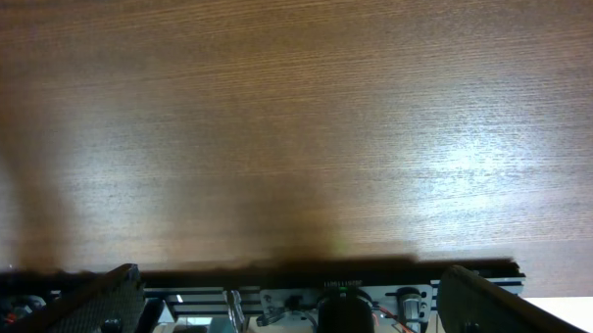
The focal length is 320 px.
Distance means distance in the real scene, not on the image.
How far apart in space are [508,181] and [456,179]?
51mm

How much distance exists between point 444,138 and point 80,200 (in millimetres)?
401

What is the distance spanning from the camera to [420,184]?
32.7 cm

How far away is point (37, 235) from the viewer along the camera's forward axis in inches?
15.58

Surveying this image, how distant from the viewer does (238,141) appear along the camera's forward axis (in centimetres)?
31.5

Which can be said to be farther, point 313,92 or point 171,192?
point 171,192

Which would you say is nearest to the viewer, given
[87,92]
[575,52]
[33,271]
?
[575,52]

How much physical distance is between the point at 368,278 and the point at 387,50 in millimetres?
252

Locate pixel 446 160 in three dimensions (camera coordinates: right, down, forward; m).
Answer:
(0.146, -0.006, 0.312)

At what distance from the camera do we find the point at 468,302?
8.1 centimetres

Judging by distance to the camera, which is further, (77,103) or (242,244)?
(242,244)

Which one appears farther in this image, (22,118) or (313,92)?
(22,118)

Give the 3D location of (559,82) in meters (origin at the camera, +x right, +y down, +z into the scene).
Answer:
(0.223, -0.071, 0.271)

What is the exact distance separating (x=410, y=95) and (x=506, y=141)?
4.11 inches

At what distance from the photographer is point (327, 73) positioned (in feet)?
0.914

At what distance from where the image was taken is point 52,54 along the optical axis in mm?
283

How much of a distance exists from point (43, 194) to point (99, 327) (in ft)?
1.247

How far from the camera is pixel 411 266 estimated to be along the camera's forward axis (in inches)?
15.07

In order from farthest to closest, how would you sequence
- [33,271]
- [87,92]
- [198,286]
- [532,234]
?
[33,271] → [198,286] → [532,234] → [87,92]

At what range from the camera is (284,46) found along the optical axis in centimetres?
26.9

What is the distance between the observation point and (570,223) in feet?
1.113

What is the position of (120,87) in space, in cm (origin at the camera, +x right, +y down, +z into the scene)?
(-16.7, -7.5, 29.5)

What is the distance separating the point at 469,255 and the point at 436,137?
0.161m
